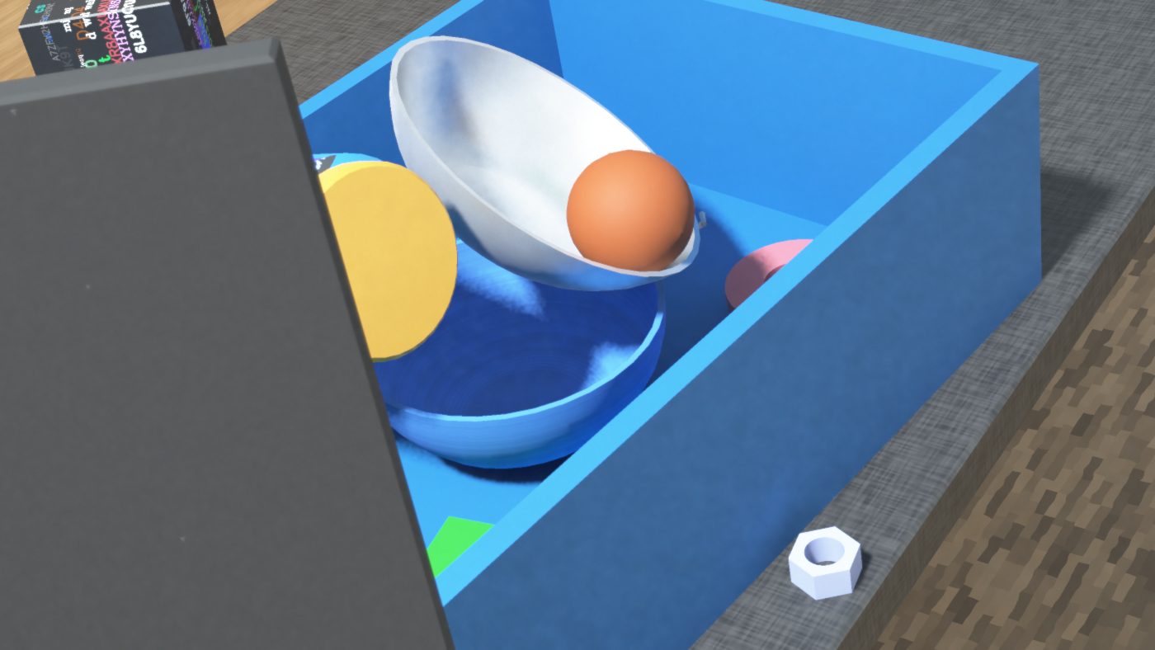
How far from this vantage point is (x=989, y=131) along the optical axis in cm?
79.5

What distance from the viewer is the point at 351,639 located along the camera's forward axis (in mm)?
390

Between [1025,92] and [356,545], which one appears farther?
[1025,92]

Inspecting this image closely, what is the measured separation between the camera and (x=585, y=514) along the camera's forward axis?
2.121 feet

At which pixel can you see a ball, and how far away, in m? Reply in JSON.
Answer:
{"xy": [630, 211], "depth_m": 0.780}

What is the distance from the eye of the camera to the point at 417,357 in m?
0.872

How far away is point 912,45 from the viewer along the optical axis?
2.766 feet

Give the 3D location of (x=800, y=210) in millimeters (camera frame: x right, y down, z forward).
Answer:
(116, -59, 951)

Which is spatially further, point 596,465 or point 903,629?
point 903,629

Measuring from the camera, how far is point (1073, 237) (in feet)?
2.978

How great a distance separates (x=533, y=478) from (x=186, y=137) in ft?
1.704

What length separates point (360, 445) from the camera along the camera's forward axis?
1.176 ft

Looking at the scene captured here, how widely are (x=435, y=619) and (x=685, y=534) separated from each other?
323mm

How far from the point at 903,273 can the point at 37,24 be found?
15.72 inches

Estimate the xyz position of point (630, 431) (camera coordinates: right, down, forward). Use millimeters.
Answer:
(19, 38, 655)

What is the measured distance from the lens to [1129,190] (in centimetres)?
93.2

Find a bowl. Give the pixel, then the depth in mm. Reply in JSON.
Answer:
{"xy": [522, 367], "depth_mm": 882}

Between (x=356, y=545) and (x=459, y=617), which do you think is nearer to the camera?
(x=356, y=545)

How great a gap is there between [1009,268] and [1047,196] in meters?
0.104
